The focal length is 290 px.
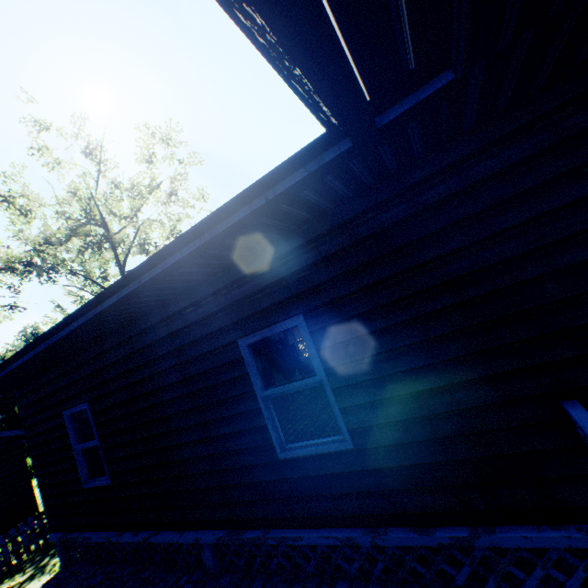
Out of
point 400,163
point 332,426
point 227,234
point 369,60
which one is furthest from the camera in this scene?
point 332,426

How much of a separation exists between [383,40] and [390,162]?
4.43ft

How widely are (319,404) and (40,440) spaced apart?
6.96 m

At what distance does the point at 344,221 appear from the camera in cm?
315

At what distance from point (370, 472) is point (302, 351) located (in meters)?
22.7

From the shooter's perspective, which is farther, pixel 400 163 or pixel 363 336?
pixel 363 336

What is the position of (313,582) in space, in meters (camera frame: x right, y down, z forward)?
(0.24, 3.57, 3.63)

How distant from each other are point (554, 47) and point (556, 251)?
1404 mm

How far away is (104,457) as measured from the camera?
5566 mm

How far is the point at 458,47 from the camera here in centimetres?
155

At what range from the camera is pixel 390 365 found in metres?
3.04

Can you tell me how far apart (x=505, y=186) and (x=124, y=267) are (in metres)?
23.1

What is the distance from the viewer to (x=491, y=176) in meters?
2.54

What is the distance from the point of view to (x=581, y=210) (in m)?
2.29

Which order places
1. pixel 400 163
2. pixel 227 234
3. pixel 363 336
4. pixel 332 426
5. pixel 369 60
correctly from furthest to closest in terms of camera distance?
pixel 332 426 > pixel 363 336 > pixel 400 163 > pixel 227 234 > pixel 369 60

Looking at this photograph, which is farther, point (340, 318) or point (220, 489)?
point (220, 489)

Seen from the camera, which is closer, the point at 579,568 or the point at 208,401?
the point at 579,568

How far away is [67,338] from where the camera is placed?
3.79 metres

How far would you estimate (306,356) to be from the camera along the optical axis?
1469cm

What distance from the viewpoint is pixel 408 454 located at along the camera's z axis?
9.90 ft

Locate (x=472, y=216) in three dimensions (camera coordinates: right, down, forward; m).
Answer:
(1.59, -0.69, 2.62)

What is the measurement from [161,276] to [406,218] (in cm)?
245

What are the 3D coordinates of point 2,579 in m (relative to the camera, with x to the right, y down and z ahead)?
(-7.57, 7.40, 7.62)
